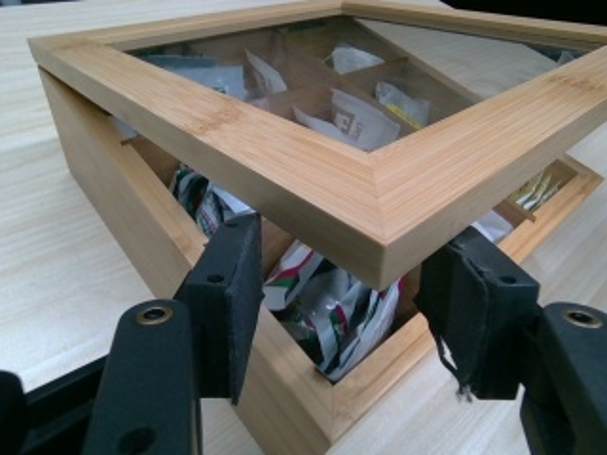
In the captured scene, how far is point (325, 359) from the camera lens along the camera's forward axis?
0.14 metres

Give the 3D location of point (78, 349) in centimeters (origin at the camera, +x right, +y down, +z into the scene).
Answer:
(-10.6, 5.8, 19.5)

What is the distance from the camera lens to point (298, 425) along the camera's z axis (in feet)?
0.43

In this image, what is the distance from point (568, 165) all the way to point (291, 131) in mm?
210

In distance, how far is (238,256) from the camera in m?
0.08

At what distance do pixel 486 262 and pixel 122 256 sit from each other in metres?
0.21

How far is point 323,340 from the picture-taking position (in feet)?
0.47

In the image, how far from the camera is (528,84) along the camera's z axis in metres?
0.15

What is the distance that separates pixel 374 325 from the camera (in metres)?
0.15

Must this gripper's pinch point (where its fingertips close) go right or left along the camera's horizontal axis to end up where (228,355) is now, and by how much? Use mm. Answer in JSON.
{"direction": "left", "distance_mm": 25}

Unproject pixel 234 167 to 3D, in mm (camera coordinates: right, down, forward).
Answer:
(-16, -14, 96)

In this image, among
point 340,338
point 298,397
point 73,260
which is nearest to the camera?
point 298,397

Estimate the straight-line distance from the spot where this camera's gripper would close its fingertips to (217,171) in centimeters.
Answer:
4.0

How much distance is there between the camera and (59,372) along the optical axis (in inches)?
7.35

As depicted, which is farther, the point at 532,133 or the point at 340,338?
the point at 340,338

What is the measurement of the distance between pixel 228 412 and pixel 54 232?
143 mm

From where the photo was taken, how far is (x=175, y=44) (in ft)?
0.79

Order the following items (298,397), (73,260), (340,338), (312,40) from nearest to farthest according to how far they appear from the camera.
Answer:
(298,397), (340,338), (73,260), (312,40)

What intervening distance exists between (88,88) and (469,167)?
6.36 inches

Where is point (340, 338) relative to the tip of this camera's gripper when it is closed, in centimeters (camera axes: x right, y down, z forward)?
(0.2, 3.3, 3.5)

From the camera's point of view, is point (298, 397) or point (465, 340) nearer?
point (465, 340)

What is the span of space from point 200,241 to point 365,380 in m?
0.08

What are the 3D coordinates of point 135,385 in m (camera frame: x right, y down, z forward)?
(-0.022, 0.021, 0.054)

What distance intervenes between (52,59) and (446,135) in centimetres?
19.2

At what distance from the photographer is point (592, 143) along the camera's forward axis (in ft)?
1.38

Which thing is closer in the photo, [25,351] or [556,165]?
[25,351]

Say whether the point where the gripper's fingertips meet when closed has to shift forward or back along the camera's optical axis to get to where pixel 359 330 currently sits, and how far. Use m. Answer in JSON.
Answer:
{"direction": "forward", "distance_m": 0.025}
